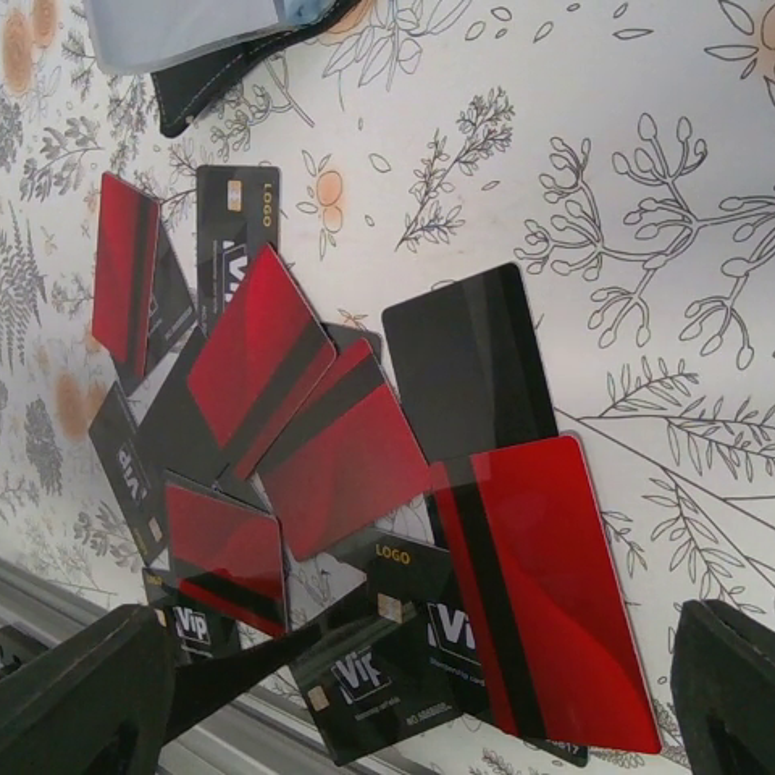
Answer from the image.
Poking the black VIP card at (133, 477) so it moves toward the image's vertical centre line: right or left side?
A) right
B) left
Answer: B
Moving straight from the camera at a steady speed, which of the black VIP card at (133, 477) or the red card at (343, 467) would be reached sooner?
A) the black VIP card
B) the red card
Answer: B
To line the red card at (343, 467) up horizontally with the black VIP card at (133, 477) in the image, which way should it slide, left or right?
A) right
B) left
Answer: B
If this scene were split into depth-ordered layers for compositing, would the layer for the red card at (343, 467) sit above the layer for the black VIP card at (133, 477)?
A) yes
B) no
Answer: A
